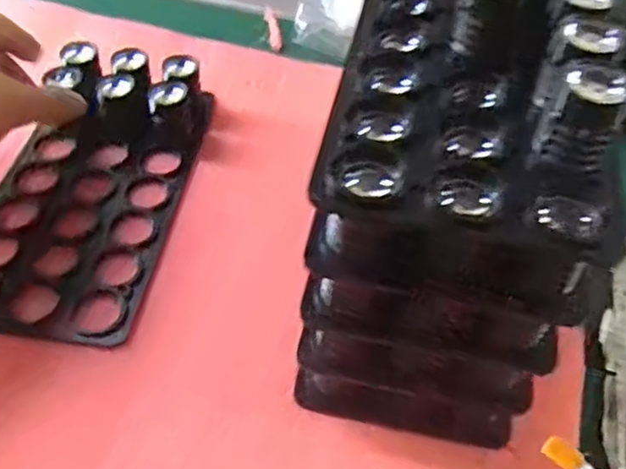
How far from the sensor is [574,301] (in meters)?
0.232

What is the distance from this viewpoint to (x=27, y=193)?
0.374m

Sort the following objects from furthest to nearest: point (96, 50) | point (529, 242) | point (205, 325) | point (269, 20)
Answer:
1. point (269, 20)
2. point (96, 50)
3. point (205, 325)
4. point (529, 242)

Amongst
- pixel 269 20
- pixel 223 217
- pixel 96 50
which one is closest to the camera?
pixel 223 217

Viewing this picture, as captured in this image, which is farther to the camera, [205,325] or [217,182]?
[217,182]

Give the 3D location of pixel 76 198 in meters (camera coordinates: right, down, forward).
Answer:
(-0.130, -0.020, 0.376)

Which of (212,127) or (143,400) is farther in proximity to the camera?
(212,127)

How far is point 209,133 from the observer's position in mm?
424

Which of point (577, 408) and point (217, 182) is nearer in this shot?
point (577, 408)

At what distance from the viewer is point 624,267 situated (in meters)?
0.383

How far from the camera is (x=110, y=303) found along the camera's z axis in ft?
1.107

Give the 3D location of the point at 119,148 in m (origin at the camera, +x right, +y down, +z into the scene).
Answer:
(-0.114, -0.051, 0.400)

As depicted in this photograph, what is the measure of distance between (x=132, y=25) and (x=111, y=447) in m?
0.311

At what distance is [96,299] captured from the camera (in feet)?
1.107

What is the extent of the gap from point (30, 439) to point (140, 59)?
22.7 centimetres

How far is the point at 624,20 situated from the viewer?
19.87 inches

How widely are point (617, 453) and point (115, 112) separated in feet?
1.049

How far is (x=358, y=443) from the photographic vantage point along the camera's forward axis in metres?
0.304

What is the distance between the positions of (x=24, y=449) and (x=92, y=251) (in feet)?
0.337

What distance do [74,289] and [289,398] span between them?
120 millimetres

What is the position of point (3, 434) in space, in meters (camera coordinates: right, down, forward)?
(-0.132, 0.085, 0.296)

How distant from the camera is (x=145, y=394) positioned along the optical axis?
31.1cm

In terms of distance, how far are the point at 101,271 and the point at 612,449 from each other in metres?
0.261
